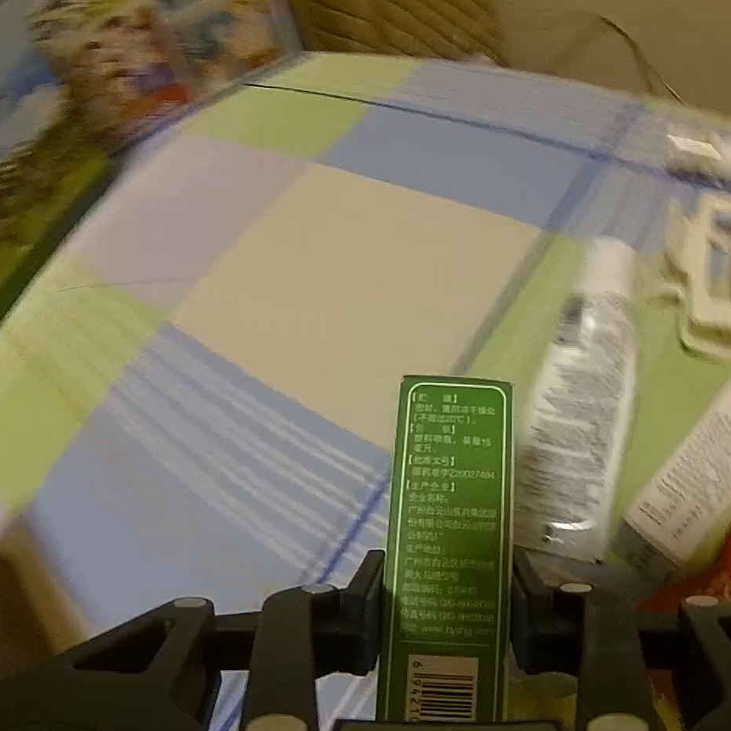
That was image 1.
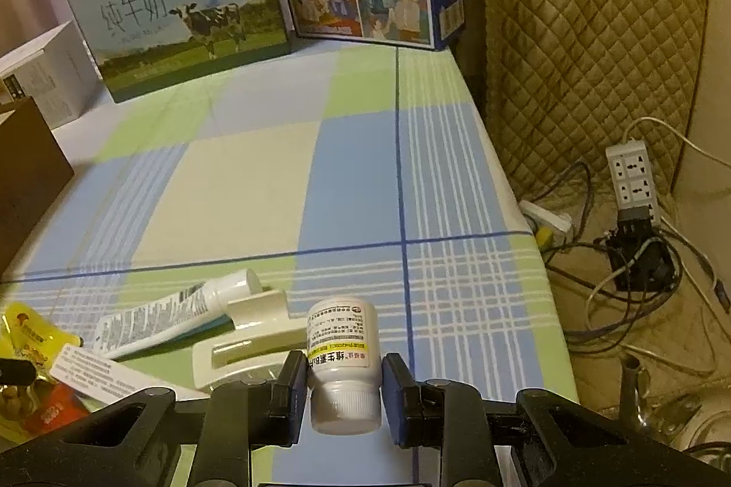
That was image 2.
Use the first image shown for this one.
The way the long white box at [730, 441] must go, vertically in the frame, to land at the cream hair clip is up.
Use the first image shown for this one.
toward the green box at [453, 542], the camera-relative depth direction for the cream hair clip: closer
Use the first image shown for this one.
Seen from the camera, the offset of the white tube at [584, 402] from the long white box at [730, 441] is 3.9 centimetres to the left, 1.3 centimetres up and 4.8 centimetres forward.
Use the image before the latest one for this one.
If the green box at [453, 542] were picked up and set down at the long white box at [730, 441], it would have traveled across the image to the right.
